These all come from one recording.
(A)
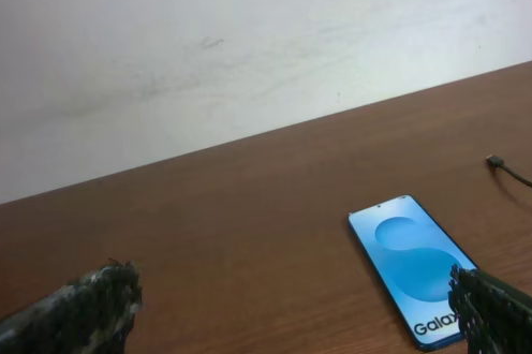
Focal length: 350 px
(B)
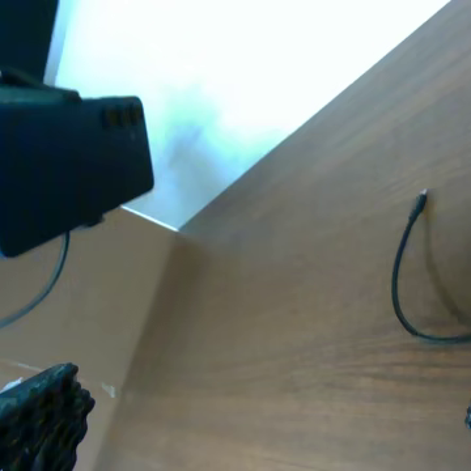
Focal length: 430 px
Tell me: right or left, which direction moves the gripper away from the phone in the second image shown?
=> right
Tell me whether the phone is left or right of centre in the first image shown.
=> right
